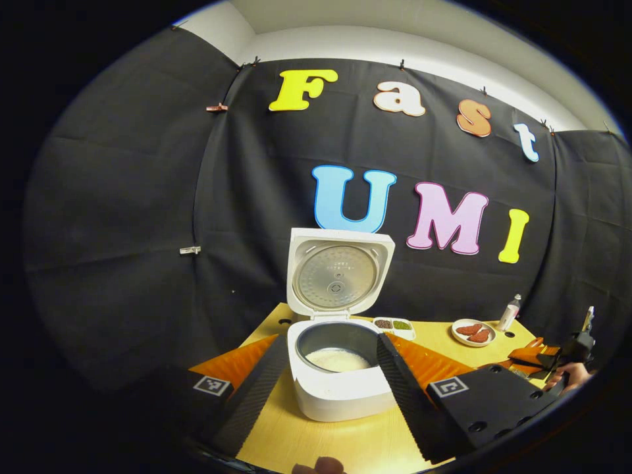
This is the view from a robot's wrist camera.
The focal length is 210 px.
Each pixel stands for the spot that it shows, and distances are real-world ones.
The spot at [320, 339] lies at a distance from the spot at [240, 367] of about 45.0 centimeters.
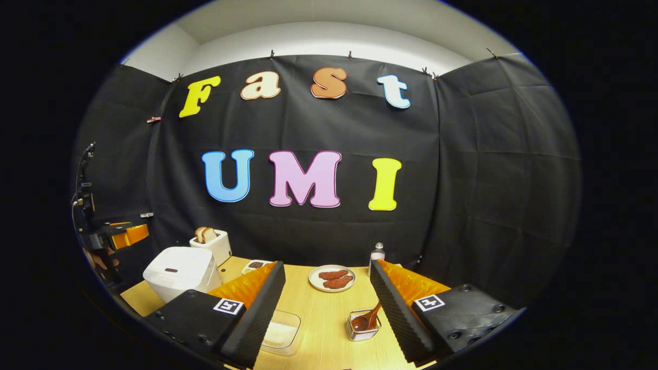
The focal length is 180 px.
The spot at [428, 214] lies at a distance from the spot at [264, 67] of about 142.8 centimeters.
